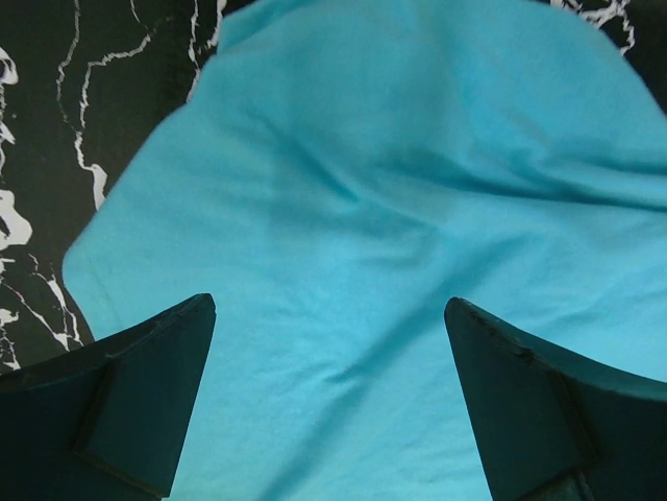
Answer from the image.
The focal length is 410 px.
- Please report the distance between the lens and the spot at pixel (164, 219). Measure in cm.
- 21.3 centimetres
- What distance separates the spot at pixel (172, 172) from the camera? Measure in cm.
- 20.3 centimetres
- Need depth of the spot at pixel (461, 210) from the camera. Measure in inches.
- 8.3 inches
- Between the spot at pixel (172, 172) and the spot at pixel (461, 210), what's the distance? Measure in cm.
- 14.8 centimetres
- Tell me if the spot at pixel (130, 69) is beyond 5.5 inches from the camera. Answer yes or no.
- yes
